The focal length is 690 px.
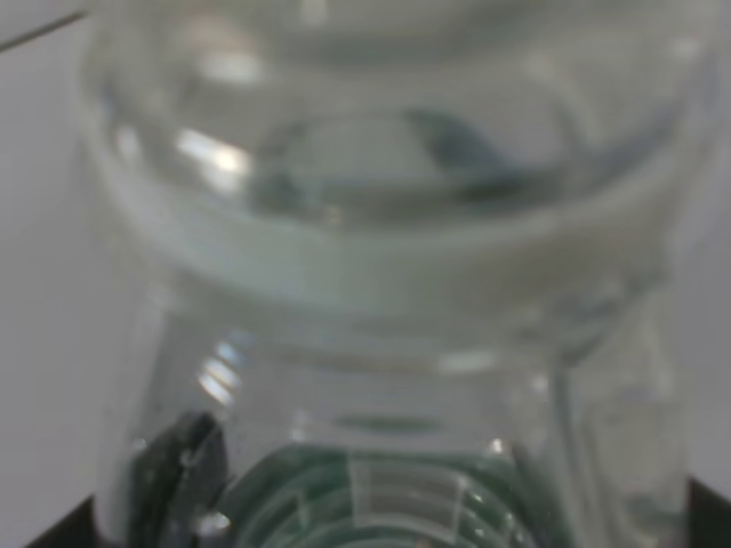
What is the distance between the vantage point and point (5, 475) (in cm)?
28.4
